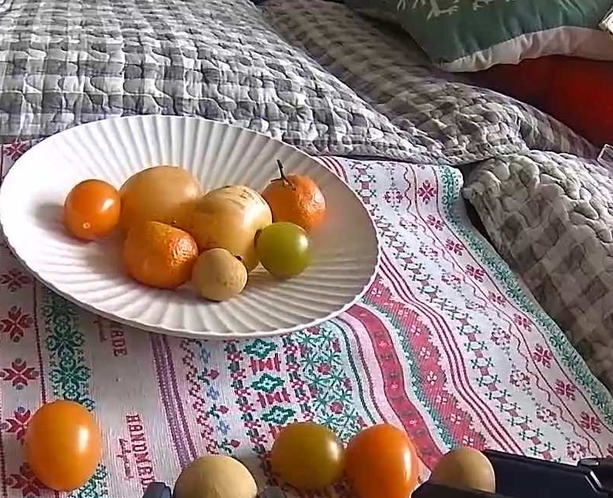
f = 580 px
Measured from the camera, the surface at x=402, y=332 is 321 millimetres away.
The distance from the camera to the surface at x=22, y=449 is 209 millimetres.
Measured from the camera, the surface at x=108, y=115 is 407 millimetres away.
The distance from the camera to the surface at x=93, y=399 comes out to 241 millimetres.
